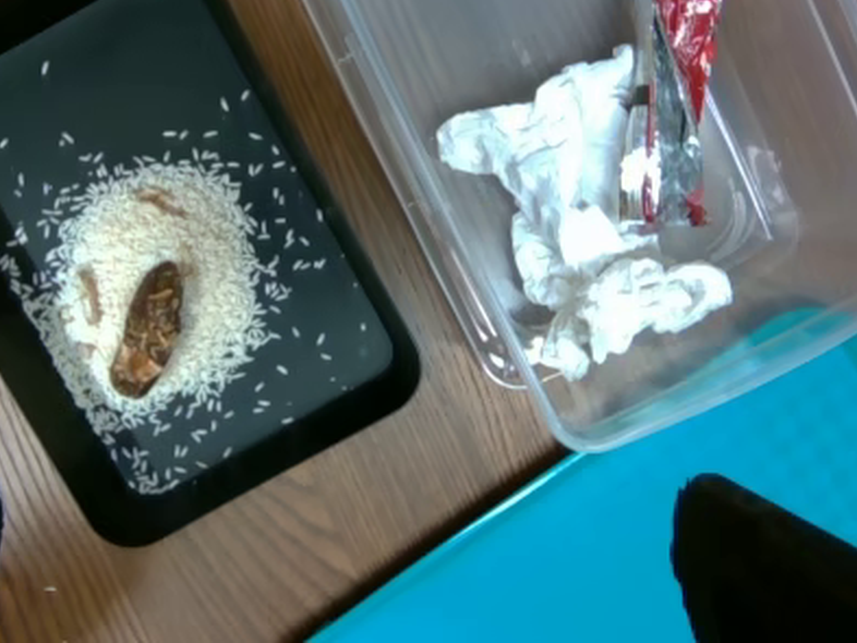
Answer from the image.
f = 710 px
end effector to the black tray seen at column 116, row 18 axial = 31 centimetres
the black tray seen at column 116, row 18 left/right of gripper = left
